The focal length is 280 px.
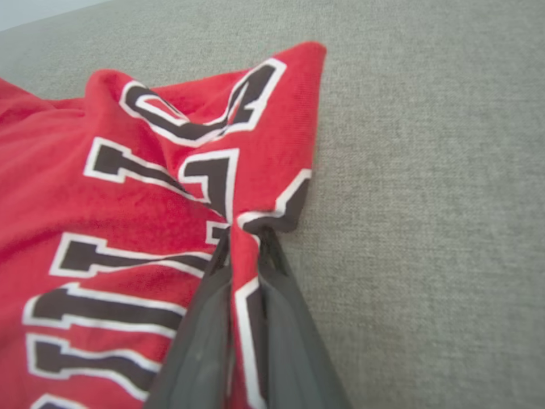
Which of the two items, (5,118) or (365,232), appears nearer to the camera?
(365,232)

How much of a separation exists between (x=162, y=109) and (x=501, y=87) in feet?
0.434

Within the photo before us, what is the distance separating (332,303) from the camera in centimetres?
8.7

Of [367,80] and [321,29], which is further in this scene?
[321,29]

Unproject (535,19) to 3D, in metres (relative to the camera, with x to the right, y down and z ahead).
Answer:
(0.122, -0.086, 0.134)

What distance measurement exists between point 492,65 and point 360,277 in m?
0.109

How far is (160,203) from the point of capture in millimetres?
101

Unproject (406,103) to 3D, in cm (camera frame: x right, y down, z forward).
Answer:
(5.5, -4.1, 12.0)

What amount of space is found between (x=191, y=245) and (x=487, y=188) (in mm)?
103

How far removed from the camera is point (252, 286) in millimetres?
76

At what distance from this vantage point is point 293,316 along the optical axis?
6.6cm

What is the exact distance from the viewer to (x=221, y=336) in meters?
0.063

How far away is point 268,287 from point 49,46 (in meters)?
0.321

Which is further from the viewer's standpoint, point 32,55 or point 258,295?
point 32,55

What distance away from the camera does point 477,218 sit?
0.299 feet

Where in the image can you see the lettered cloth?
(65, 216)

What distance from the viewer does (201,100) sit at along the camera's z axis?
125 millimetres

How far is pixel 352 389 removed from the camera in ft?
0.246
